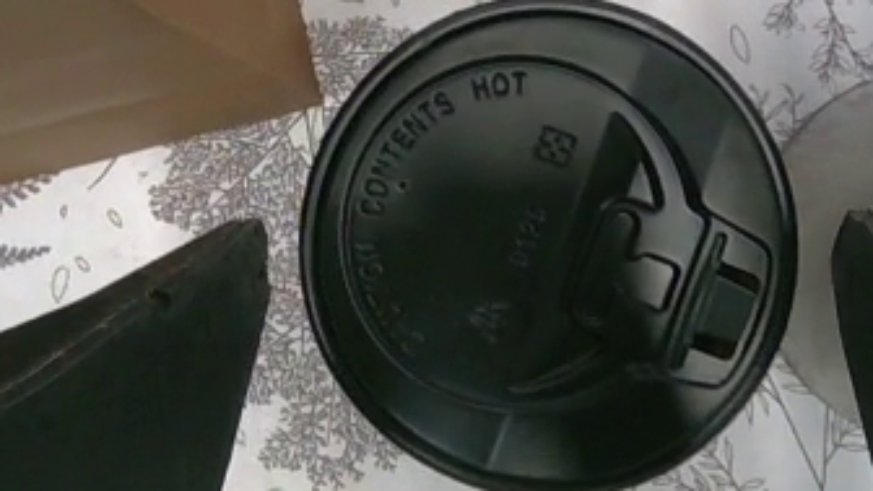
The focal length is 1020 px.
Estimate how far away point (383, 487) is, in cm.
28.3
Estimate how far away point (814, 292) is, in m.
0.24
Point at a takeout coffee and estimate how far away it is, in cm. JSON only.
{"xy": [546, 240], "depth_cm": 17.4}
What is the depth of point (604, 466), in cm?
17.0
